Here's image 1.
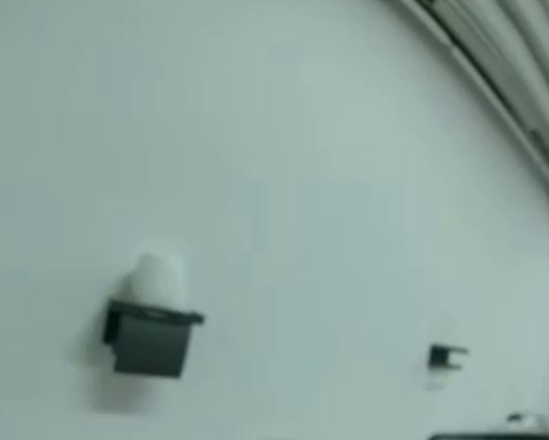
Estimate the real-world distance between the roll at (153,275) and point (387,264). 77.0 centimeters.
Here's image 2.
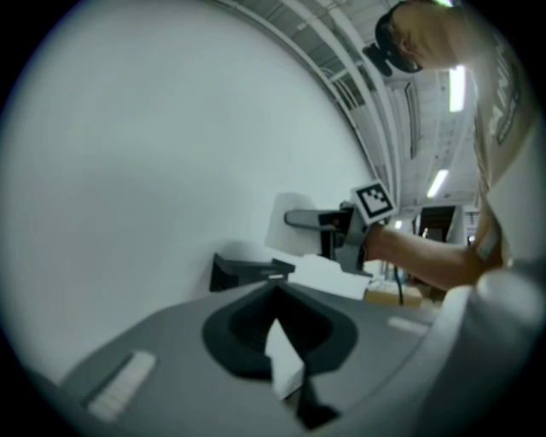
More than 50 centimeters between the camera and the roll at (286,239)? No.
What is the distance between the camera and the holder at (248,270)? 21.3 centimeters.
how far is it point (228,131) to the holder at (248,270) 34.0 centimeters.
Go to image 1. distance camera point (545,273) 217.6 centimeters.
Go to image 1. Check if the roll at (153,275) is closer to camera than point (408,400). Yes.
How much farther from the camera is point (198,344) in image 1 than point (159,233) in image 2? 46.0 centimeters.
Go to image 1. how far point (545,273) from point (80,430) 310.1 centimeters.
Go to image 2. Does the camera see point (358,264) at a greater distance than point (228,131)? No.
